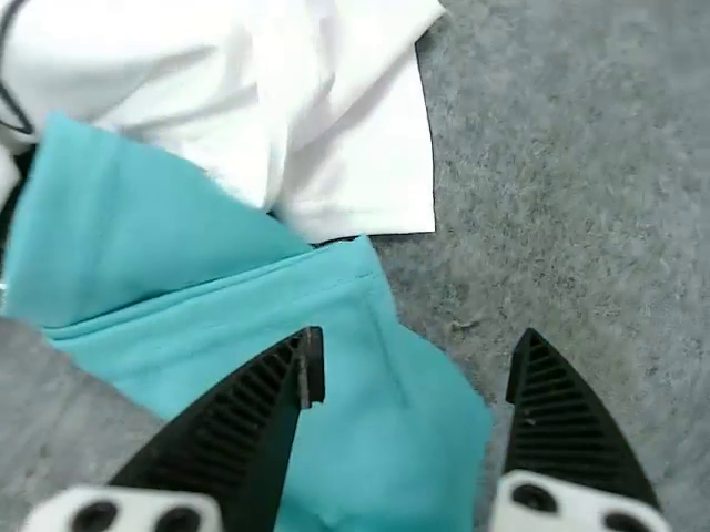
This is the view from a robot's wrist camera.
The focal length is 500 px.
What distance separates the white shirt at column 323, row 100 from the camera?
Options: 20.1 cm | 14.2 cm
20.1 cm

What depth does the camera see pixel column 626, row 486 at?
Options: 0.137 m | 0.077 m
0.077 m

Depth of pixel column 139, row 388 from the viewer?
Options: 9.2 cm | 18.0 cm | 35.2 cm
18.0 cm

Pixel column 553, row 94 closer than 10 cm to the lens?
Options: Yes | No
No

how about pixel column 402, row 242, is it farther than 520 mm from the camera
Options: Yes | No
No

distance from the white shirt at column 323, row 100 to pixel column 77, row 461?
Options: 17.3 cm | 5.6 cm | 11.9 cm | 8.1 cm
17.3 cm

